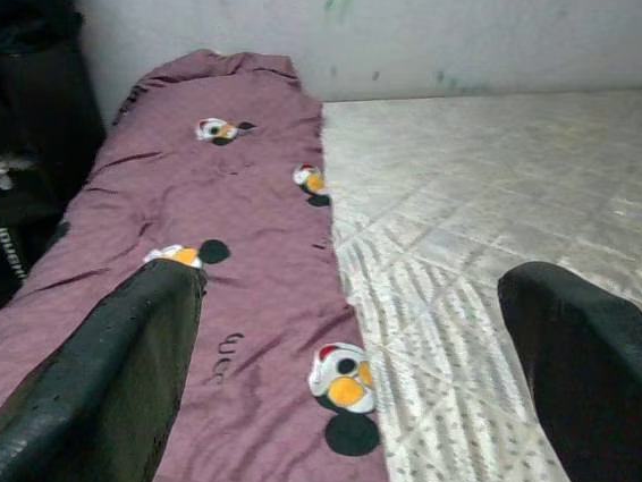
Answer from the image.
From the viewpoint of this photo, the point at (524, 422) is 48.4 cm away.
The distance between the camera and the mattress @ (498, 206) comes out to 83.0 cm.
The point at (2, 143) appears at a camera distance of 98.2 cm.
distance from the mattress @ (498, 206) to the point at (615, 352) is roughly 81.4 cm
The point at (599, 132) is more remote from the camera than the point at (296, 352) by 55.7 cm.
From the viewpoint of this photo, the point at (487, 426) is 48.0 cm away.
